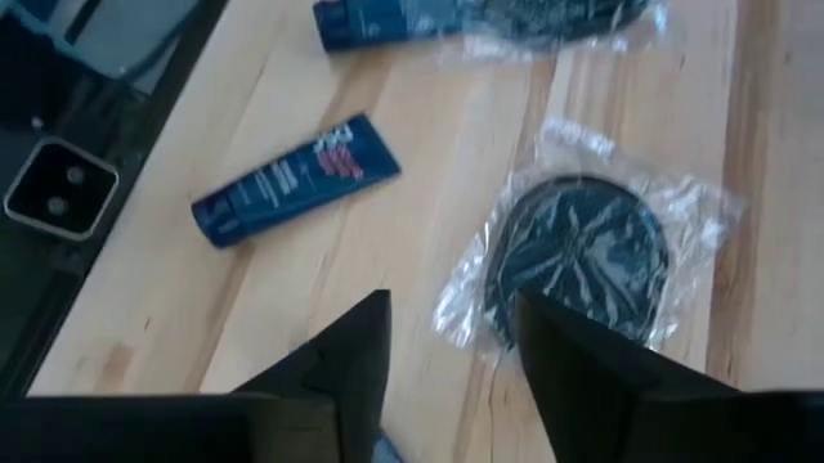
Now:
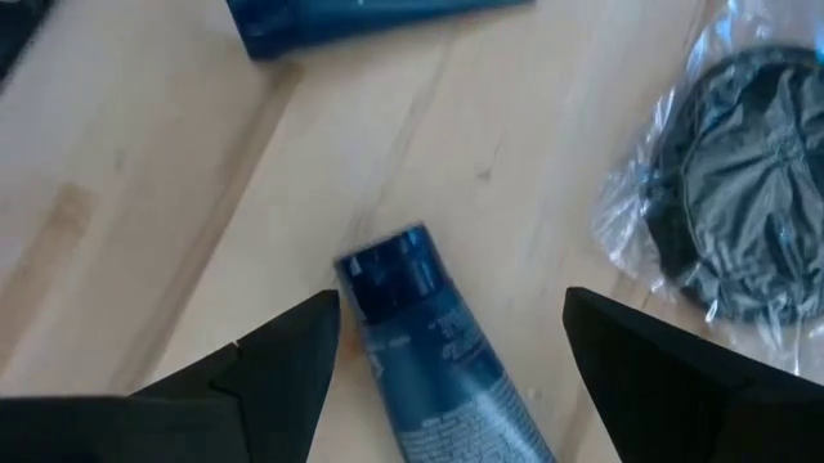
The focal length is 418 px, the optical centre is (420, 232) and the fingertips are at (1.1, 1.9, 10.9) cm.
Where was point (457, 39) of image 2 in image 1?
[351, 207]
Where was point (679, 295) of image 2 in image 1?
[514, 367]
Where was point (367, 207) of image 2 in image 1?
[299, 331]
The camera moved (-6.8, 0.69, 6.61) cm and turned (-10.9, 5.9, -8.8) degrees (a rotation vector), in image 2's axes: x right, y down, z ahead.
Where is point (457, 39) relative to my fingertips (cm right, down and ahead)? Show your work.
Match in image 1: (351, 207)
Lens distortion: small
Corrected for the turn = (351, 207) rotated by (10.9, -5.9, 8.8) degrees = (314, 110)
Parallax in x = 314 - 457 = -143 px
Pixels from centre = 314 - 420 = -106 px
Depth = (focal length × move right - pixels from centre × move ahead) / parallax = (418 × (-6.8) - (-106) × 6.61) / (-143) = (-2842.4 - (-700.66)) / (-143) = -2141.74 / (-143) = 15.0 cm
Right of the camera = (x - centre x) × depth / focal length = (457 - 420) × 15.0 / 418 = 1.3 cm
Down from the camera = (y - centre y) × depth / focal length = (39 - 232) × 15.0 / 418 = -6.9 cm
From the fingertips = (right, down, depth) - fingertips = (1.3, -6.9, 15.0) - (1.1, 1.9, 10.9) = (0.2, -8.8, 4.1) cm
Between the fingers? no
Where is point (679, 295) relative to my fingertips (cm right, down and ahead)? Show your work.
Match in image 1: (514, 367)
Lens distortion: small
Corrected for the turn = (514, 367) rotated by (10.9, -5.9, 8.8) degrees = (452, 291)
Parallax in x = 452 - 679 = -227 px
Pixels from centre = 452 - 420 = 32 px
Depth = (focal length × move right - pixels from centre × move ahead) / parallax = (418 × (-6.8) - 32 × 6.61) / (-227) = (-2842.4 - 211.52) / (-227) = -3053.92 / (-227) = 13.5 cm
Right of the camera = (x - centre x) × depth / focal length = (679 - 420) × 13.5 / 418 = 8.4 cm
Down from the camera = (y - centre y) × depth / focal length = (295 - 232) × 13.5 / 418 = 2.0 cm
From the fingertips = (right, down, depth) - fingertips = (8.4, 2.0, 13.5) - (1.1, 1.9, 10.9) = (7.3, 0.1, 2.6) cm
Between the fingers? no
